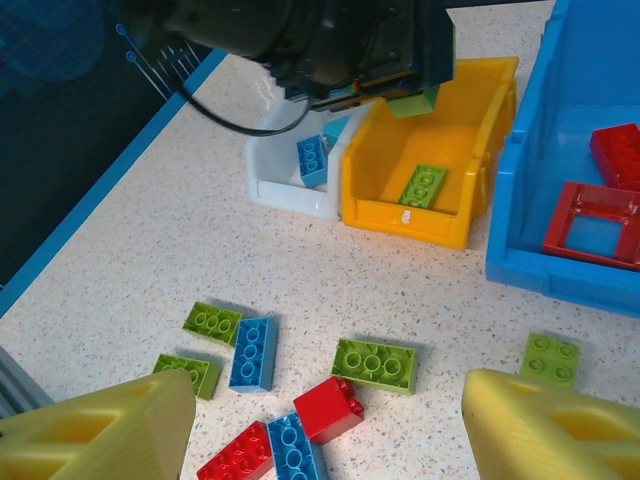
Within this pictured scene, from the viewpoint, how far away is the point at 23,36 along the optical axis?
56.4 centimetres

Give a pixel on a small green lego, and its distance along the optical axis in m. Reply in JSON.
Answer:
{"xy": [550, 358], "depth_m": 0.265}

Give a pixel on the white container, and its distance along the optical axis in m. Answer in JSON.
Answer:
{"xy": [285, 190], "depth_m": 0.416}

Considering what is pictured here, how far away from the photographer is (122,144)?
716 mm

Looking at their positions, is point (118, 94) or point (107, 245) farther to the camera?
point (118, 94)

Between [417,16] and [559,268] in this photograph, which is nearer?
[417,16]

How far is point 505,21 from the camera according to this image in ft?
1.665

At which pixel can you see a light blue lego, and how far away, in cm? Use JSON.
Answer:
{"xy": [312, 158], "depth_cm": 45.5}

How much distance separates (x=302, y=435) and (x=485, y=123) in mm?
291

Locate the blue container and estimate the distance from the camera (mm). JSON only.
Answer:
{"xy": [540, 270], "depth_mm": 262}

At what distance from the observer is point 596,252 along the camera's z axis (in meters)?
0.306

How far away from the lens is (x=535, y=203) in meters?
0.348

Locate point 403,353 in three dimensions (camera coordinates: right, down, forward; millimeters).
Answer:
(64, 86, 307)

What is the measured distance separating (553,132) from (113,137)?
2.252 feet

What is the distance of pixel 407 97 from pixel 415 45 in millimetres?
43

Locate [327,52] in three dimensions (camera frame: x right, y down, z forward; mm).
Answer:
(3, -98, 198)

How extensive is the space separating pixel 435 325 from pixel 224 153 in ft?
1.306

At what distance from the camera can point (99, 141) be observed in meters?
0.681

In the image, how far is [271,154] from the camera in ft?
1.490

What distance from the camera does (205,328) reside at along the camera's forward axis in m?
0.395
